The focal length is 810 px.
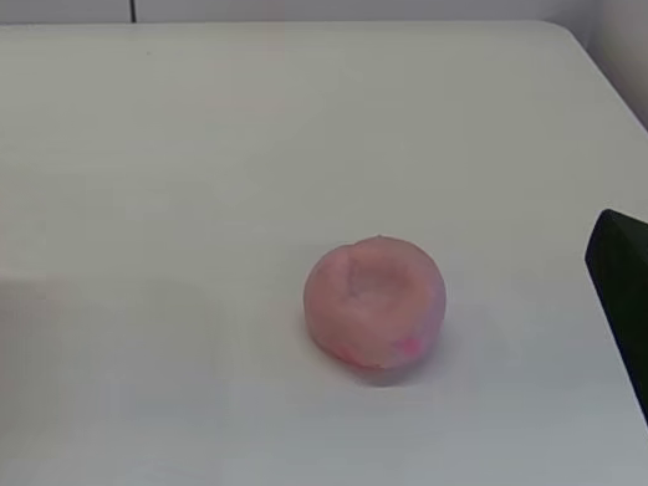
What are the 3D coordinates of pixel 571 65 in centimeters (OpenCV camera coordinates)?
(17.4, -12.7, 61.4)

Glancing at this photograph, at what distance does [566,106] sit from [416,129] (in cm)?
10.9

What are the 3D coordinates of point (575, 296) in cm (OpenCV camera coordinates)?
(11.6, 2.6, 39.7)

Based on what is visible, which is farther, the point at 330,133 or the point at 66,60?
the point at 66,60

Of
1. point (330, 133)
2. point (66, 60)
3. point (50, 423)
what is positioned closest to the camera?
point (50, 423)

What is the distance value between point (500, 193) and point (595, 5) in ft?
0.92

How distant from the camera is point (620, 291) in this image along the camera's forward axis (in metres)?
0.12

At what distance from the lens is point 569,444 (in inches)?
12.71

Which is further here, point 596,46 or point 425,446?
point 596,46

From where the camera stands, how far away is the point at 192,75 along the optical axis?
57.8 cm

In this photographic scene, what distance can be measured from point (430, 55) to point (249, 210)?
249 mm

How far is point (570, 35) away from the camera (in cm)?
66.2

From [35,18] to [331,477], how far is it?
0.49 metres

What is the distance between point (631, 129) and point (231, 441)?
0.35 metres

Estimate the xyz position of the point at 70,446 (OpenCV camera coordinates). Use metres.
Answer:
(-0.100, 0.080, 0.301)

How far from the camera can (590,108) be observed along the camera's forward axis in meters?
0.56

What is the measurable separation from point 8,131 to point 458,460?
35.5cm

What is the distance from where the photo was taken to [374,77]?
1.928 ft

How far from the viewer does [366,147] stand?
504mm

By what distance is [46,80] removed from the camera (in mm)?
566

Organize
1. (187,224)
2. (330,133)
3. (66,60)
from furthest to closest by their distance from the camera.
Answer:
(66,60) → (330,133) → (187,224)

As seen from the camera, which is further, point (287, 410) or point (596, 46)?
point (596, 46)

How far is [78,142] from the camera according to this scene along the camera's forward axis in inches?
19.47
